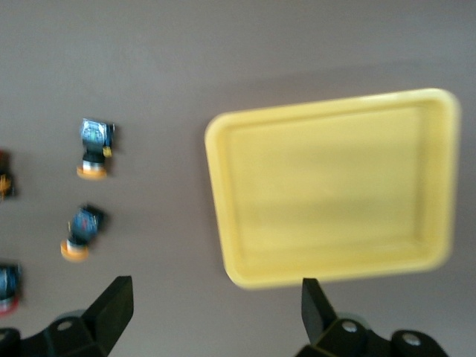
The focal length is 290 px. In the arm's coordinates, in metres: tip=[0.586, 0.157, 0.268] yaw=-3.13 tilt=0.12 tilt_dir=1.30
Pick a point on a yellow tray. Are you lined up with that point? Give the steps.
Yellow tray: pixel (335, 186)
Where the gripper would land: (236, 178)
Gap right in the picture ≈ 0.147 m
Gap up in the picture ≈ -0.015 m
Picture right, in the arm's axes = (cos(yaw), sin(yaw)) = (cos(-3.13), sin(-3.13)) = (-1.000, -0.012)
Picture up, in the arm's axes = (-sin(yaw), cos(yaw)) = (0.012, -1.000)
Move = gap right × picture right + gap up × picture up = 0.147 × (-1.000, -0.012) + (-0.015) × (0.012, -1.000) = (-0.147, 0.013) m
Target = tip + move = (0.586, 0.157) + (-0.147, 0.013) = (0.439, 0.170) m
Length of the move = √((-0.147)² + 0.013²) = 0.148 m
Lined up (within 0.02 m)? 0.148 ≥ 0.02, so no
